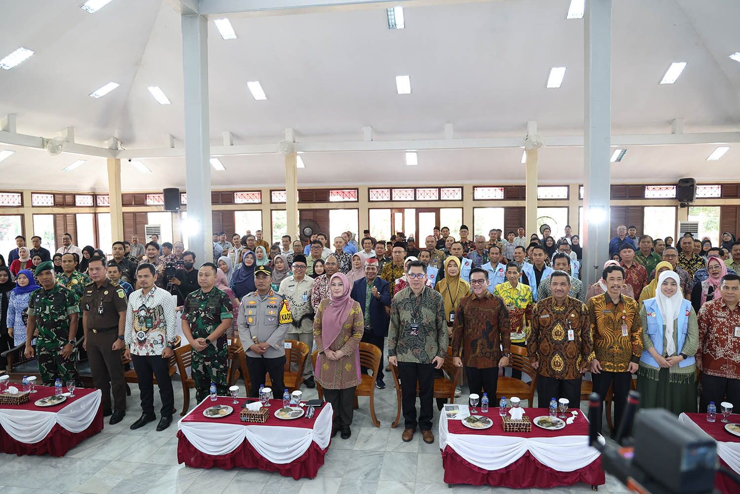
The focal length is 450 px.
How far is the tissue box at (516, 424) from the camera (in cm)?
341.4
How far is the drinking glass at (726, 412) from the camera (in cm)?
346.8
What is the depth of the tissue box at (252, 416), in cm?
367.6
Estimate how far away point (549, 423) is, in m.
3.516
